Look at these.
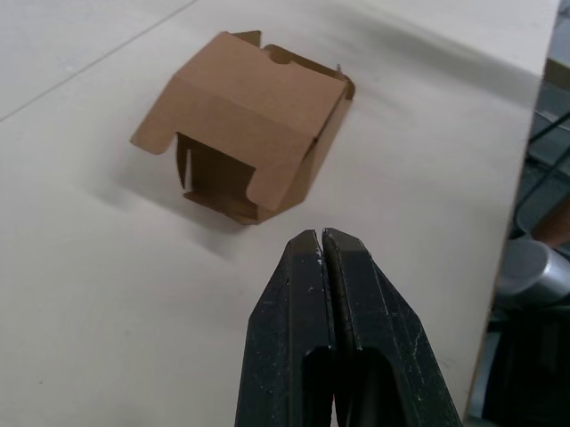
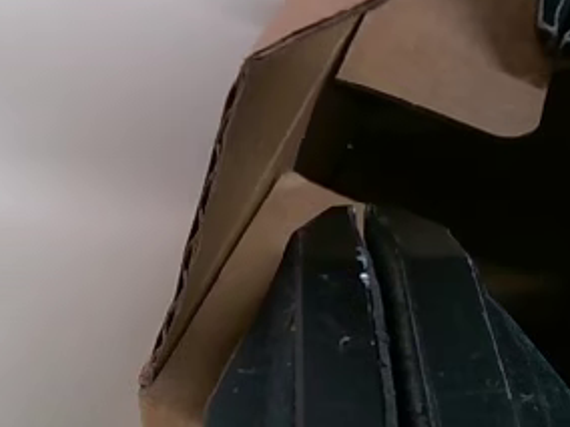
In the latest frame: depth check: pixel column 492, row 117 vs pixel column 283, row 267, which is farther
pixel column 492, row 117
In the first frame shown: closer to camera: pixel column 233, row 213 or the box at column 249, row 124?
box at column 249, row 124
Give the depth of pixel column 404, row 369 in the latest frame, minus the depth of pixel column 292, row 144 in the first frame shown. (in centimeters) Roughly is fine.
-12
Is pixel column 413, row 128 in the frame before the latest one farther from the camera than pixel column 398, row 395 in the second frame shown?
yes
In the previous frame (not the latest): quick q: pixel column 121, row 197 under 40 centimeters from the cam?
yes
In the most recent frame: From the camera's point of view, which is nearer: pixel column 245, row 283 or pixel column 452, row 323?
pixel column 452, row 323
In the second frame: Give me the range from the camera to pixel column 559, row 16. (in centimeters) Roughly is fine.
13
